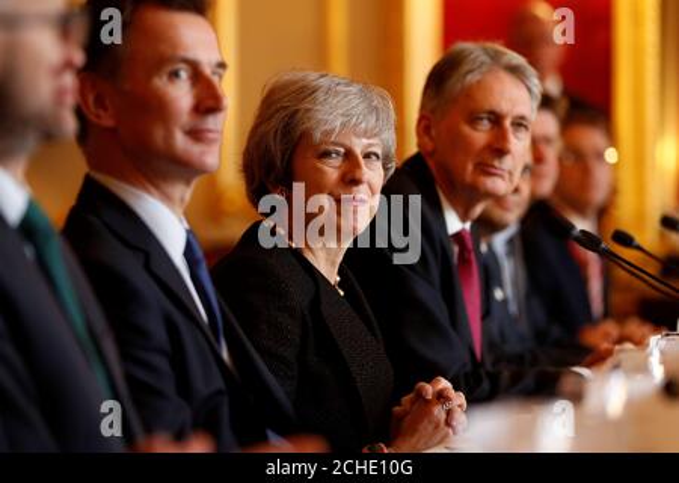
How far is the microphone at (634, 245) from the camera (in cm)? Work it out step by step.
Edges: (611, 234), (663, 260)
Physical size across the line of sight ≈ 11.7 cm
Size in pixels = √((663 - 611)² + (260 - 234)²) = 58 px
Focal length ≈ 2490 px
Distance = focal length · physical size / size in pixels = 2490 · 11.7 / 58 = 502.3 cm
